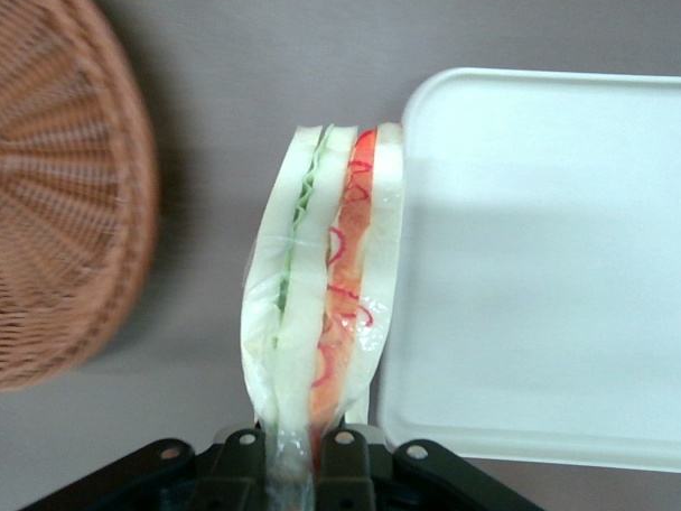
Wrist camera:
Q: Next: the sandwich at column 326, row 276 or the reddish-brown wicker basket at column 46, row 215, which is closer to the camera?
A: the sandwich
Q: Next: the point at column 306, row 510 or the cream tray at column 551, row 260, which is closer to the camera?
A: the point at column 306, row 510
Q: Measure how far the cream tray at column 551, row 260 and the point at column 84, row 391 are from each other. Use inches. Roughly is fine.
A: 14 in
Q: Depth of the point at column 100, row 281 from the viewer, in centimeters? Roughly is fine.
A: 28 cm
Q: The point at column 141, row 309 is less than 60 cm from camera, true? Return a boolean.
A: true
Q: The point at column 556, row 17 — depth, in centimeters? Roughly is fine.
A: 25 cm
